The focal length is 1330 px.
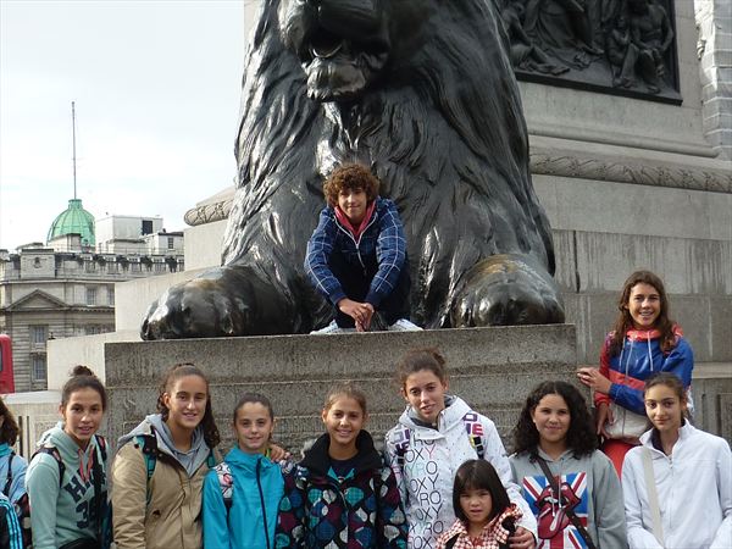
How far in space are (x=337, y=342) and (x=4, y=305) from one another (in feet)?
194

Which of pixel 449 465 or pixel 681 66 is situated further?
pixel 681 66

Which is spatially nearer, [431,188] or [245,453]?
[245,453]

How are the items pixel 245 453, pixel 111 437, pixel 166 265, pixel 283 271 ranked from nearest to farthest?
1. pixel 245 453
2. pixel 111 437
3. pixel 283 271
4. pixel 166 265

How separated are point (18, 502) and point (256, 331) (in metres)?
1.61

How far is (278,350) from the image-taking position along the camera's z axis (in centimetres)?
478

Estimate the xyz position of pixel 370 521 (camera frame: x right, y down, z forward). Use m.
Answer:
(0.01, 0.73, 3.96)

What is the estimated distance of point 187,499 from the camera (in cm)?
400

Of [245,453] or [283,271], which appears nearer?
[245,453]

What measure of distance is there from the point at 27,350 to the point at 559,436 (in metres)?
56.6

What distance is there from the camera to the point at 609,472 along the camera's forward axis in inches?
162

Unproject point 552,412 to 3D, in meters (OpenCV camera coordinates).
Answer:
(0.57, 0.43, 4.12)

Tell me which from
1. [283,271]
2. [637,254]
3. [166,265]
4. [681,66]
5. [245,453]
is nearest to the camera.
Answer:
[245,453]

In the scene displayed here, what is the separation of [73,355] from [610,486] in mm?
6207

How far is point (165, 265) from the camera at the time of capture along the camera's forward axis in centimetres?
6294

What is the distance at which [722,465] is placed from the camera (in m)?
4.17

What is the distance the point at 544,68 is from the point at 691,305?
2197 mm

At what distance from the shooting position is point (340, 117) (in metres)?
5.80

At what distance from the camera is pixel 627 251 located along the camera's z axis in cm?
956

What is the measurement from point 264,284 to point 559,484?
6.31 ft

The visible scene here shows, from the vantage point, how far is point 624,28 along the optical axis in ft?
36.3

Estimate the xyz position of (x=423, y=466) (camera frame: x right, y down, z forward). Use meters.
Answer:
(0.18, 0.59, 4.09)

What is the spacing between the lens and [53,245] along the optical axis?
73.0 metres
